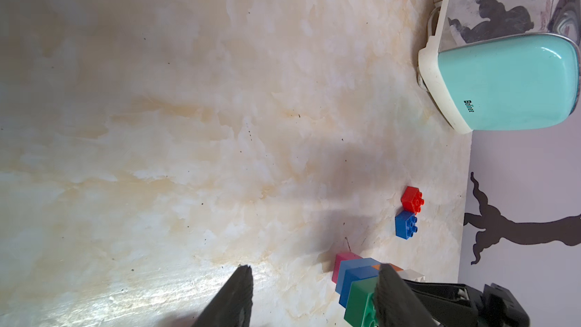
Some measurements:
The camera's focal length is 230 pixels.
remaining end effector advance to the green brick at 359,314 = 0.06 m
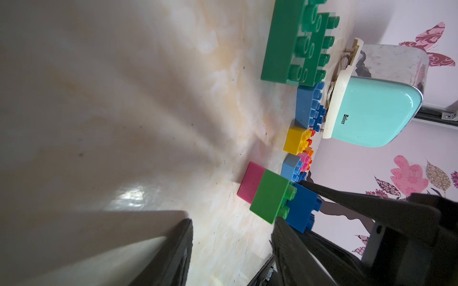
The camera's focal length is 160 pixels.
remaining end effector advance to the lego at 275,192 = 0.02 m
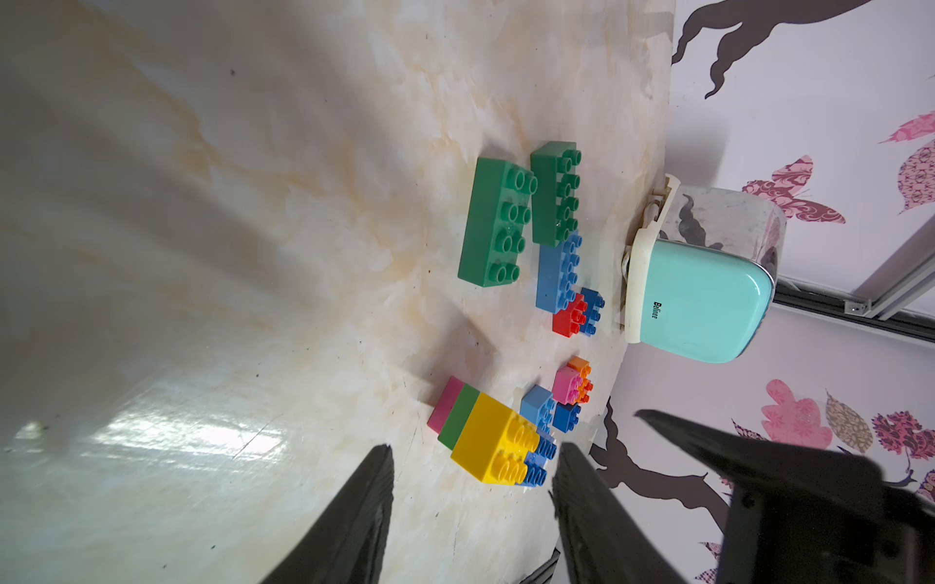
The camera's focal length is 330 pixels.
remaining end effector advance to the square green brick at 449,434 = 0.05 m
